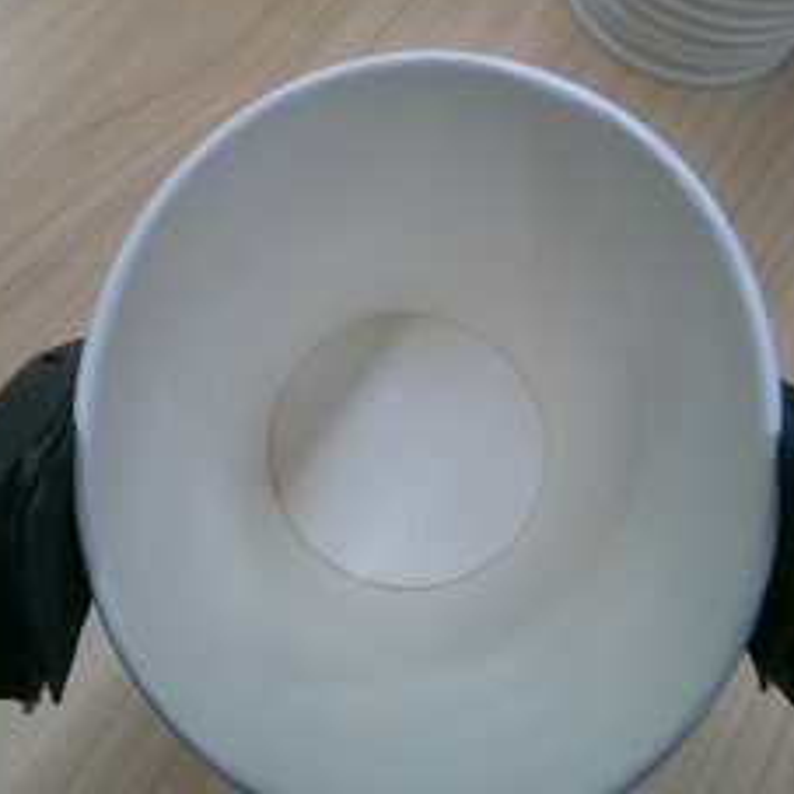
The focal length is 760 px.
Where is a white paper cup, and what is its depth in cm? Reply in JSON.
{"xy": [431, 379], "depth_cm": 13.5}
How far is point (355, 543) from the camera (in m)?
0.132
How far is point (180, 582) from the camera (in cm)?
8.7
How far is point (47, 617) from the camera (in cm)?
7.4
